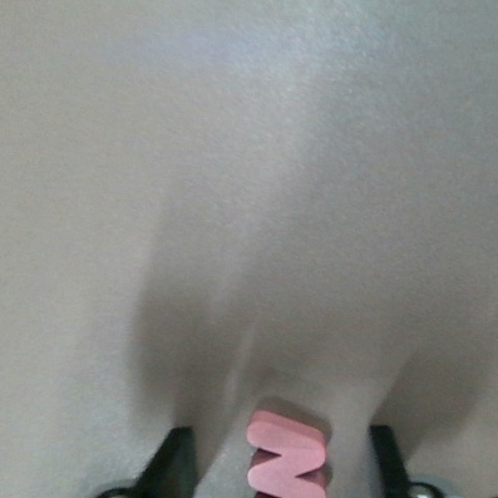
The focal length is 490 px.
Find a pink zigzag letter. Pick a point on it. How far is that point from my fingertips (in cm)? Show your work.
Where the fingertips would meet: at (280, 444), depth: about 16.4 cm
Pink zigzag letter: at (289, 482), depth: about 14.6 cm
Ahead = object depth - fingertip depth = 14.6 - 16.4 = -1.8 cm
Right of the fingertips: about 0.4 cm
Down from the fingertips: about 0.5 cm
Distance = sqrt(ahead^2 + right^2 + down^2) = sqrt((-1.8)^2 + 0.4^2 + 0.5^2) = 1.9 cm
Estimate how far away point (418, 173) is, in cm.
14.3
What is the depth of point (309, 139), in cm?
14.2
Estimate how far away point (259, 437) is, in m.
0.144
